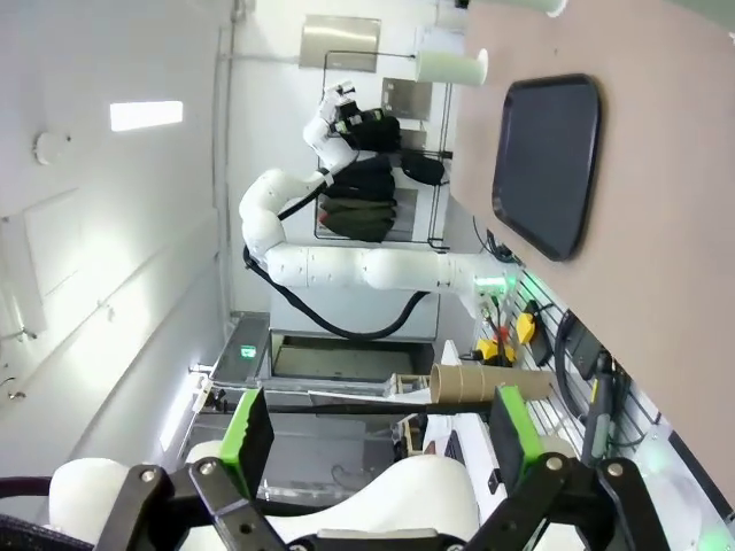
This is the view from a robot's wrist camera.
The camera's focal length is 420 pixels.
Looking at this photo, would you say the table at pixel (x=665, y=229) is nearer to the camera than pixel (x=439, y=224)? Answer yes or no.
Yes.
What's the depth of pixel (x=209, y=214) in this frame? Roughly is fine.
Approx. 4.3 m.
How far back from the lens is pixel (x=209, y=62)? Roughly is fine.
Approx. 3.7 m.
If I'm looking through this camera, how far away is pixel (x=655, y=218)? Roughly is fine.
Approx. 0.3 m.
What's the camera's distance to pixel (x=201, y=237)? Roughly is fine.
Approx. 4.1 m.
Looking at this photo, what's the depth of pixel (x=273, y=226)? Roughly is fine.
Approx. 1.1 m.
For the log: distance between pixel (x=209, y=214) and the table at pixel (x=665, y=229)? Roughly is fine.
Approx. 4.5 m.
